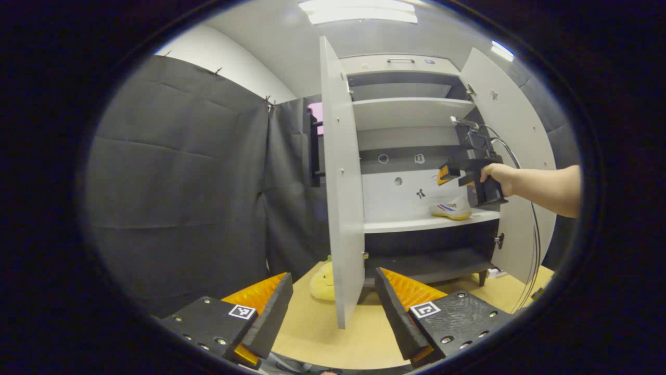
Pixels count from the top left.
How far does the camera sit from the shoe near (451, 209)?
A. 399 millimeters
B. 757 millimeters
A. 399 millimeters
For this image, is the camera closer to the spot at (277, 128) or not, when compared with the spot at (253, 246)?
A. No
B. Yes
A. No
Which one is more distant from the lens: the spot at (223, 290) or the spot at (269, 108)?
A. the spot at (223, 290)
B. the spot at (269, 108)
B. the spot at (269, 108)
